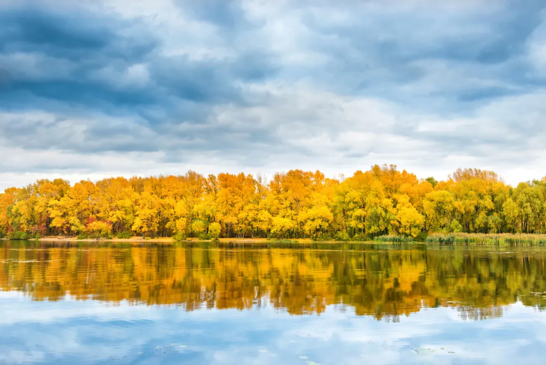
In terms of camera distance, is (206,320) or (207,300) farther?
(207,300)

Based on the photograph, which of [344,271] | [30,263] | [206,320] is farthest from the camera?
[30,263]

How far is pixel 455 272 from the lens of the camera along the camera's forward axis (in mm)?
29188

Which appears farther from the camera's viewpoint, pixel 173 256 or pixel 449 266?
pixel 173 256

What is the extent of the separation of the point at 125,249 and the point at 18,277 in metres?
36.3

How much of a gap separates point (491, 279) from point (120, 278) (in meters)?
22.7

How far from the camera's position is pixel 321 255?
4788cm

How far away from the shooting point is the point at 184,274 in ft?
92.5

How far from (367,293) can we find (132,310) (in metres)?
10.8

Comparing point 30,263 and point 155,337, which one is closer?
point 155,337

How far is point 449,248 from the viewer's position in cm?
6172

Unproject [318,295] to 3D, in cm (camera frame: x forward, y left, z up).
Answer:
(2008, -215, -536)

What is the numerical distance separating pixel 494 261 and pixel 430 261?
5.36 m

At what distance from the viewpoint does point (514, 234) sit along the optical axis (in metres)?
74.4

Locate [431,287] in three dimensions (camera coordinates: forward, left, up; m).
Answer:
(22.48, -8.46, -5.60)

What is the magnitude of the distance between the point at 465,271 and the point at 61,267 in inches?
1204

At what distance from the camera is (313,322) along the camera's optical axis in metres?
14.8

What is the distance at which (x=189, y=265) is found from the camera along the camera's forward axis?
35125 millimetres

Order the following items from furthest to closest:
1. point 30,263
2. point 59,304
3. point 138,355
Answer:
point 30,263 > point 59,304 > point 138,355

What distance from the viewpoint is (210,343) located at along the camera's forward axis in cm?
1245

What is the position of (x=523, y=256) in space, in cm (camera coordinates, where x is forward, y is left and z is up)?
(4262, -2527, -750)

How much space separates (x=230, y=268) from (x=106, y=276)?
894 cm

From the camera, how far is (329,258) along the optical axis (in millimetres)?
42688
